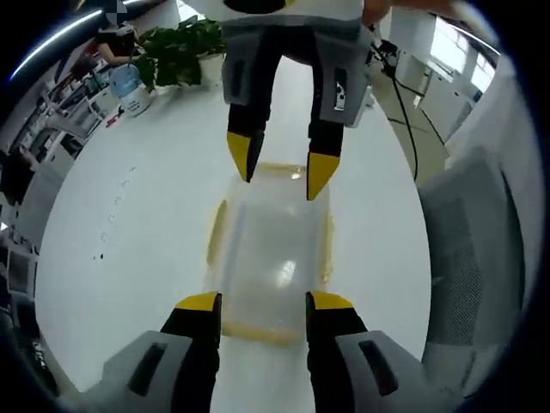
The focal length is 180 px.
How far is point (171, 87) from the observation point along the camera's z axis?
524 millimetres

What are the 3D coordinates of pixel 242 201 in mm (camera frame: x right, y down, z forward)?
(-42, -10, 268)

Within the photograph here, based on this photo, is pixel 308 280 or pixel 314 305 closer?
pixel 314 305

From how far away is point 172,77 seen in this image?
400 mm

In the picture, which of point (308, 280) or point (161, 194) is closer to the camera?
point (308, 280)

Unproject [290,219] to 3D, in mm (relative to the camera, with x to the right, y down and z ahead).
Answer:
(27, 16, 251)

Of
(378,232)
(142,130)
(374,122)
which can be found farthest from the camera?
(142,130)

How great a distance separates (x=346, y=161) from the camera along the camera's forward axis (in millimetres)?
295

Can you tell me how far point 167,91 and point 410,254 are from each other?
0.88m

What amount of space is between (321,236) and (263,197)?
0.333ft

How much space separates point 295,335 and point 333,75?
0.817 feet

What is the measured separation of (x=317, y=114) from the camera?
0.10m

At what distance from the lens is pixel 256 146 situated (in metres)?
0.14

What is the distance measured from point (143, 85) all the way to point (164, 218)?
554mm

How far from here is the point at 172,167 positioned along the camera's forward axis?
315 millimetres

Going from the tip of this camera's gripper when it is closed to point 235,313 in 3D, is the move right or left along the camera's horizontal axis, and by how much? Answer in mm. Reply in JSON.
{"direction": "left", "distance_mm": 41}

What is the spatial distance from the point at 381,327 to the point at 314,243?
0.16m

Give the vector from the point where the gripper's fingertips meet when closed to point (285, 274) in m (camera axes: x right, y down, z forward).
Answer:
(0.021, 0.031, 0.093)

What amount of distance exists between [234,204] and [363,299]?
0.747 ft

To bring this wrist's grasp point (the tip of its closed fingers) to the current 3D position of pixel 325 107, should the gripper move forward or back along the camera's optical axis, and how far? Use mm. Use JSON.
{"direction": "back", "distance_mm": 32}

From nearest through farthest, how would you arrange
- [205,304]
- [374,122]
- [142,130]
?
[205,304] < [374,122] < [142,130]

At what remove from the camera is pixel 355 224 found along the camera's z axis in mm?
242

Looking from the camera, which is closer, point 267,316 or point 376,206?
point 267,316

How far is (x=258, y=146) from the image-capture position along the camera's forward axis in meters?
0.14

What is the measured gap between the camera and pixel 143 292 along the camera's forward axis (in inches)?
8.16

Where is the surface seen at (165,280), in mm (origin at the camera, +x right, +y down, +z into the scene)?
(-153, 104, 217)

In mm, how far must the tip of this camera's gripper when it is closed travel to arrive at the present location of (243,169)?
88
